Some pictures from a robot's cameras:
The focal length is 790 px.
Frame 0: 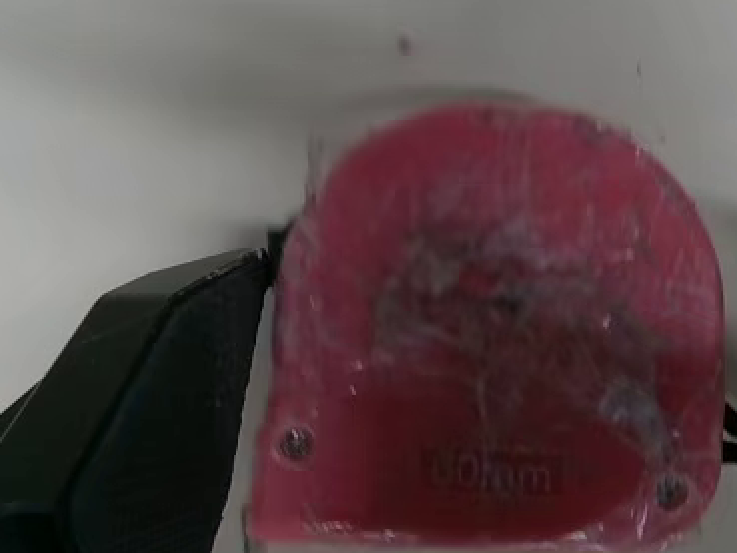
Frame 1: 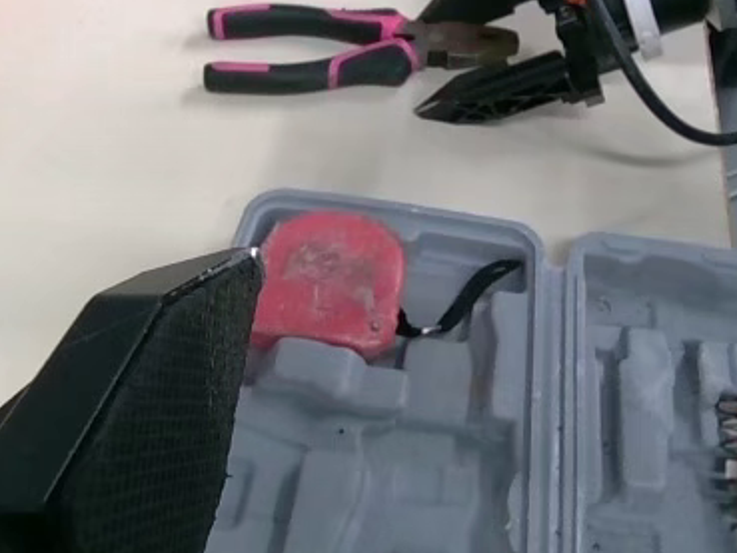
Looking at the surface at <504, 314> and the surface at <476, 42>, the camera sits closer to the surface at <504, 314>.
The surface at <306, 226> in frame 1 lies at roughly 314 mm from the camera.
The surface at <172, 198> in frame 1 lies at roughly 349 mm from the camera.
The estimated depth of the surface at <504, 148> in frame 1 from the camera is 363 mm.
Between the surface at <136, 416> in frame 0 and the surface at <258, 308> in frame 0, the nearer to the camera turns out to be the surface at <136, 416> in frame 0.
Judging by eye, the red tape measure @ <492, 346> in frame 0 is 89 mm from the camera.
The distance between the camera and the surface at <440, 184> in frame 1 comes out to 351 mm.
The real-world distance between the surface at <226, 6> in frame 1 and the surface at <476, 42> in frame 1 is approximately 126 mm.
